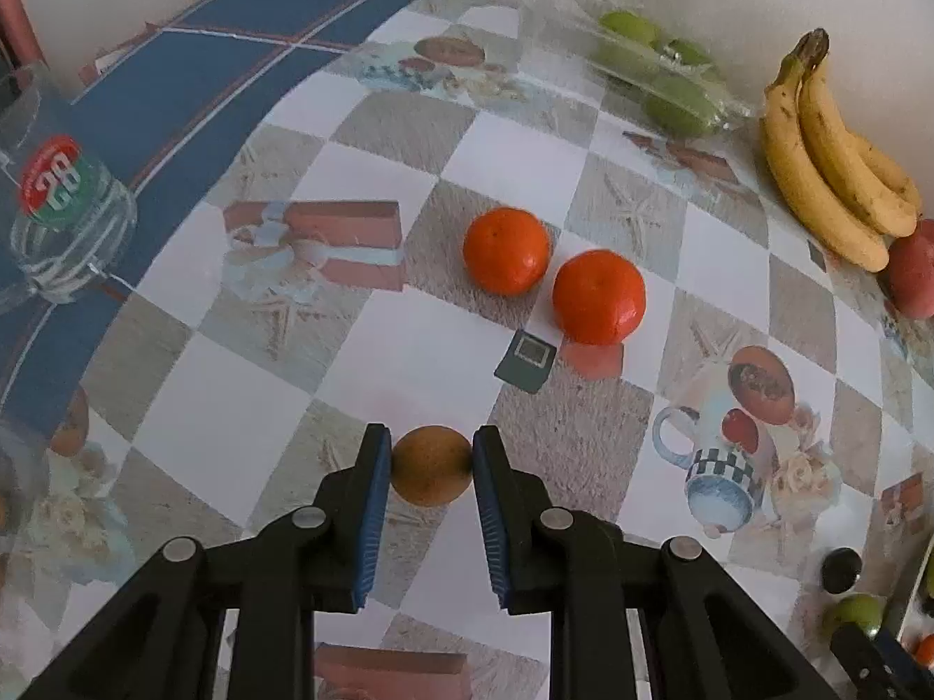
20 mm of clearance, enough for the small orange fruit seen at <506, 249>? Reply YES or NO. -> NO
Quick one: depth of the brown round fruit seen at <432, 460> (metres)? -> roughly 0.118 m
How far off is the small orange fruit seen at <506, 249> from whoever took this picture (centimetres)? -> roughly 16.3 cm
